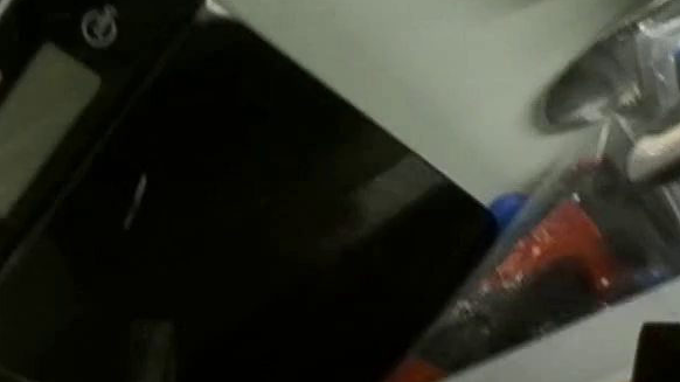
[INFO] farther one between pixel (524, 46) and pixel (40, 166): Pixel (524, 46).
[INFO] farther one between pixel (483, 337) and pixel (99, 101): Pixel (483, 337).
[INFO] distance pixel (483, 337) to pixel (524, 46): 11 centimeters.
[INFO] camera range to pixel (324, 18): 32 centimeters.
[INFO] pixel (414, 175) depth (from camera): 31 centimeters.
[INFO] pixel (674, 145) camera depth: 30 centimeters.
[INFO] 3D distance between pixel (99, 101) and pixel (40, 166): 3 centimeters.
